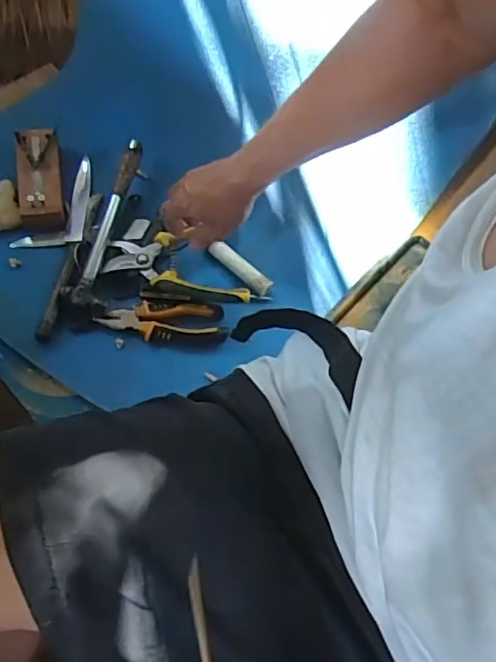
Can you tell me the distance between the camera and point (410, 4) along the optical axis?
0.350 meters

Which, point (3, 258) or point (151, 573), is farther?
point (3, 258)

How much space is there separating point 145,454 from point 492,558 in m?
0.205

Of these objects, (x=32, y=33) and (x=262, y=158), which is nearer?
(x=262, y=158)

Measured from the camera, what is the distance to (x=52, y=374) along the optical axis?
654mm

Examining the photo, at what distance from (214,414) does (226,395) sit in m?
0.025

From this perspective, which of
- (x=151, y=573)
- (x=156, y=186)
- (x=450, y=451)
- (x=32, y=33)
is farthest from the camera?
(x=32, y=33)

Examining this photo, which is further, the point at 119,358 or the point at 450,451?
the point at 119,358

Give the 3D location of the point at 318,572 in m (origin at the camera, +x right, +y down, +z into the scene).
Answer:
(0.040, 0.144, 0.347)

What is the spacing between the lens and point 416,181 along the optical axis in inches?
22.51

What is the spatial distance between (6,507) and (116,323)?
1.204ft

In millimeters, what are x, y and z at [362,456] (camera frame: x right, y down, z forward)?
(59, 66, 309)

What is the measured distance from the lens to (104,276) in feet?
2.227

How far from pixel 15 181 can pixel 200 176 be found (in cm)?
28.9

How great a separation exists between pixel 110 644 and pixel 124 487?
97 millimetres

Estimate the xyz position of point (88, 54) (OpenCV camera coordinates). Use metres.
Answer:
(-0.217, -0.374, 0.735)

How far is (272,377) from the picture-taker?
0.410 metres

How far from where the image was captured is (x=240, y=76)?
62.4 centimetres

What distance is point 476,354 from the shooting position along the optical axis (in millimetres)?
224

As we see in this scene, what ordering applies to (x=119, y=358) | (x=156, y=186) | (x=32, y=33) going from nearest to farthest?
(x=119, y=358) → (x=156, y=186) → (x=32, y=33)

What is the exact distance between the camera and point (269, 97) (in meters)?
0.615

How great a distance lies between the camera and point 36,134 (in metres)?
0.715

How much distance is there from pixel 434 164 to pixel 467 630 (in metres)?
0.411
